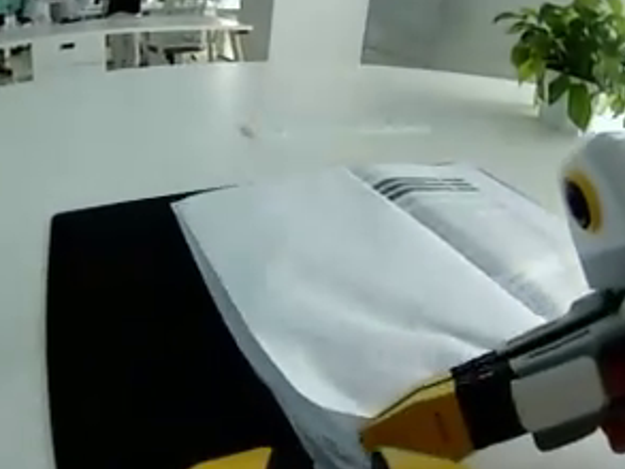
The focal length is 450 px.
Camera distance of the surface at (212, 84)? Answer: About 83.3cm.
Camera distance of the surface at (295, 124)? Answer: About 63.3cm.
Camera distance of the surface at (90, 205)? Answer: About 37.6cm.
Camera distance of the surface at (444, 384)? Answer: About 16.1cm.
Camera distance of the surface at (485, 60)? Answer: About 280.1cm.
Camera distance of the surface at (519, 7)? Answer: About 246.4cm.
